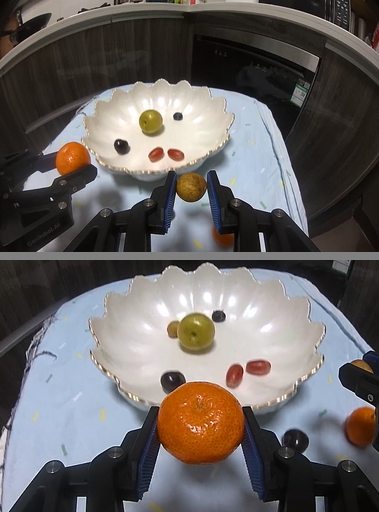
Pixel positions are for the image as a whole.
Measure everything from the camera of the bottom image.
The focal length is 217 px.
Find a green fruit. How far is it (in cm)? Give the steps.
Location: (196, 331)
Endpoints: (195, 312), (195, 352)
Span in pixels = 352 - 312 = 40 px
True span: about 5.0 cm
Distance = focal length * true span / span in pixels = 217 * 5.0 / 40 = 27.1 cm
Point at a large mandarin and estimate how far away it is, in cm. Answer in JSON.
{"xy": [200, 422], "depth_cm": 9.1}
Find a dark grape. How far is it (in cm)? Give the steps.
Location: (173, 380)
Endpoints: (161, 386), (181, 373)
Span in pixels = sqrt((181 - 161)^2 + (386 - 373)^2) = 24 px
True span: about 2.5 cm
Distance = focal length * true span / span in pixels = 217 * 2.5 / 24 = 22.6 cm
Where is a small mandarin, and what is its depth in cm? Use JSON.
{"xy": [360, 426], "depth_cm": 17.3}
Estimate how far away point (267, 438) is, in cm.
8.6
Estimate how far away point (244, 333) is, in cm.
31.2
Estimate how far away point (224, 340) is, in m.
0.301
